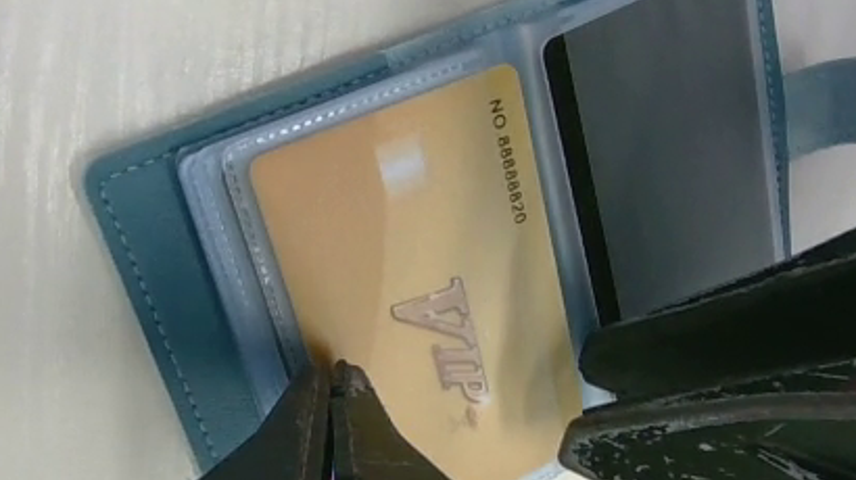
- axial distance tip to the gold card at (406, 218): 0.027 m
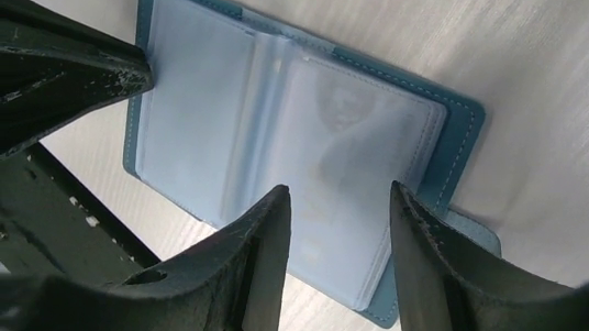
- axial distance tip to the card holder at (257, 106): 0.039 m
